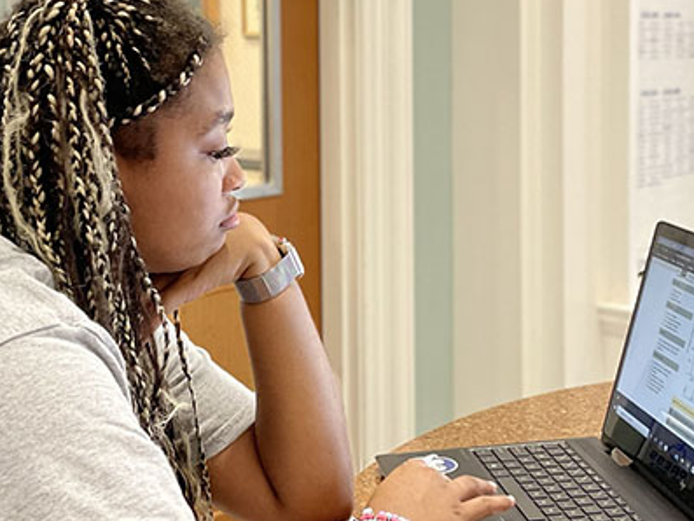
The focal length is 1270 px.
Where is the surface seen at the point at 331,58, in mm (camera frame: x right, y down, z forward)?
(-37, -477, 3007)

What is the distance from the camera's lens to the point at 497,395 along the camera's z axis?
127 inches

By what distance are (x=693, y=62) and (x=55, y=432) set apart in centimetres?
297

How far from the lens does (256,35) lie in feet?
9.49

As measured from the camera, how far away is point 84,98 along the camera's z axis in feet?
3.24

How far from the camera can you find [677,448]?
1258 millimetres

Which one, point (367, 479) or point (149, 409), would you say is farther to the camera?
point (367, 479)

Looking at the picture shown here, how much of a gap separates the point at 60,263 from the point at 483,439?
698 mm

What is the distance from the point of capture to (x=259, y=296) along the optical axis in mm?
1414

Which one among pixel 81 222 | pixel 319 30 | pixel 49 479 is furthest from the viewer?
pixel 319 30

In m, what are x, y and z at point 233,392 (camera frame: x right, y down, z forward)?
(-0.13, 0.15, 1.44)

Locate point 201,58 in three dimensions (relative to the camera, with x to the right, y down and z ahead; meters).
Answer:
(-0.12, -0.17, 1.07)

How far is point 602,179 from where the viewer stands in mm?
3276

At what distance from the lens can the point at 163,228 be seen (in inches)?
42.9

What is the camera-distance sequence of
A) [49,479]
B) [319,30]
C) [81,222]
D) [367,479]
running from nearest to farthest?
[49,479], [81,222], [367,479], [319,30]

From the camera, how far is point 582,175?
3.20 metres

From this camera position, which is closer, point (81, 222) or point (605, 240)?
point (81, 222)

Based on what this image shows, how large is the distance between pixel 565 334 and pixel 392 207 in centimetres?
56

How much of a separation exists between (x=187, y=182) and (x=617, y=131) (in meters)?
2.34

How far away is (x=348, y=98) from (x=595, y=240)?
0.77 m

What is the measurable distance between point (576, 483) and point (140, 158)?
23.2 inches

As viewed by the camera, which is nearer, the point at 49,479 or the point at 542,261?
the point at 49,479

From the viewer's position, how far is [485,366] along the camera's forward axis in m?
3.24
